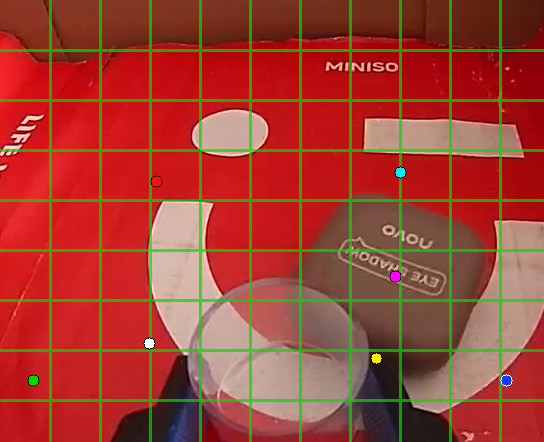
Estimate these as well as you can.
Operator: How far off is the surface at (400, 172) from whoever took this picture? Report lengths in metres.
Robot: about 0.182 m
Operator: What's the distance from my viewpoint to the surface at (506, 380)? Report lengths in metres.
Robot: about 0.121 m
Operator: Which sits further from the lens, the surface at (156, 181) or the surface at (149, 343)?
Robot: the surface at (156, 181)
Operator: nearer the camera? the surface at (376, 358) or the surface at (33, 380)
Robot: the surface at (376, 358)
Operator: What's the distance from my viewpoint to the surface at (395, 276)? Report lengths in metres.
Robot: about 0.127 m
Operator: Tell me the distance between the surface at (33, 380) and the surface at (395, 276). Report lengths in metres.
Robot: about 0.113 m
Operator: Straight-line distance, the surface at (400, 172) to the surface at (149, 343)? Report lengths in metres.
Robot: about 0.108 m
